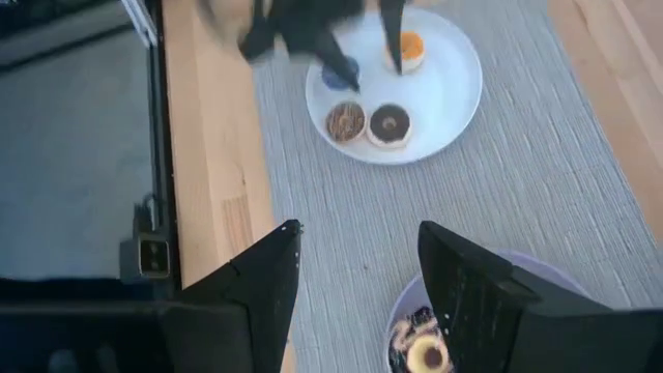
Prompt: How far should you strafe to line up with the orange donut @ (410,49)? [inches]
Response: right: 3.2 inches

Prompt: What is the remaining forward travel for the fingers to reach the orange donut @ (410,49)? [inches]
Response: 12.7 inches

Prompt: From where this photo was taken, how far away is the purple donut @ (339,72)? [inches]
Response: 12.6 inches

